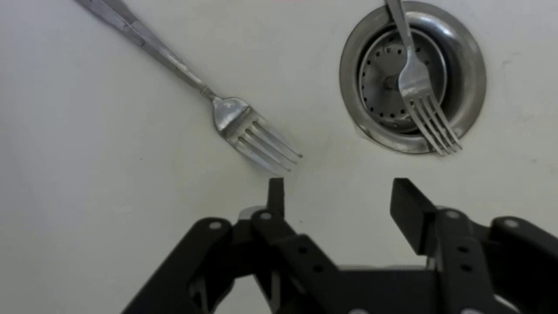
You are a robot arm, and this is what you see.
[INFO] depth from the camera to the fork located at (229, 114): 0.22 m
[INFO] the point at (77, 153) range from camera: 0.21 m
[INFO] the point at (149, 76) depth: 0.21 m
